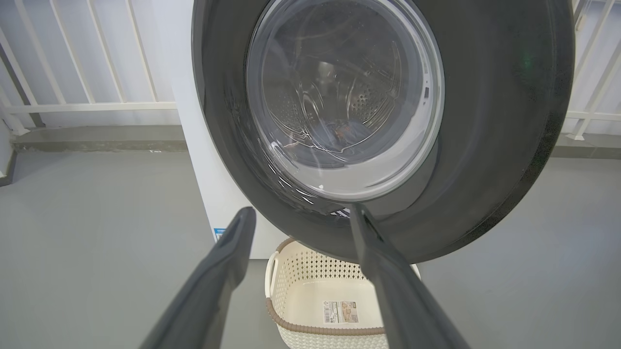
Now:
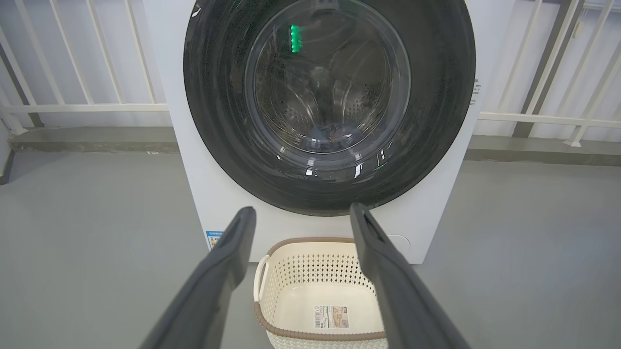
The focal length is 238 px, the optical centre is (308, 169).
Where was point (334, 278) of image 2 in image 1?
[342, 274]
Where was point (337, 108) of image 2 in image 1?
[342, 104]
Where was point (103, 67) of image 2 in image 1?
[103, 65]
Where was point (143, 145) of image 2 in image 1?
[146, 144]
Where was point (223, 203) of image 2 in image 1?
[231, 201]
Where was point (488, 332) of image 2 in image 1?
[496, 324]
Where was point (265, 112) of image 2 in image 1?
[272, 109]
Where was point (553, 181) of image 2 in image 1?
[556, 175]
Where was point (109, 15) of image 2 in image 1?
[109, 13]
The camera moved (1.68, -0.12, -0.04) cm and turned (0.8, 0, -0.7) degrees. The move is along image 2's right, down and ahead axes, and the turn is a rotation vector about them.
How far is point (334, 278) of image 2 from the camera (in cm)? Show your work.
Match in image 1: (342, 274)
Lens distortion: small
With the camera's turn undone = (342, 274) rotated by (-0.8, 0, 0.7) degrees = (341, 278)
Disparity in x = 341 - 334 = 7 px, too small to triangulate
Estimated depth ≈ 59.4 cm
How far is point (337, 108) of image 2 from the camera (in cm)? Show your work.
Match in image 1: (342, 104)
Lens distortion: small
With the camera's turn undone = (342, 104) rotated by (-0.8, 0, 0.7) degrees = (343, 108)
Disparity in x = 343 - 337 = 6 px, too small to triangulate
Estimated depth ≈ 45.9 cm
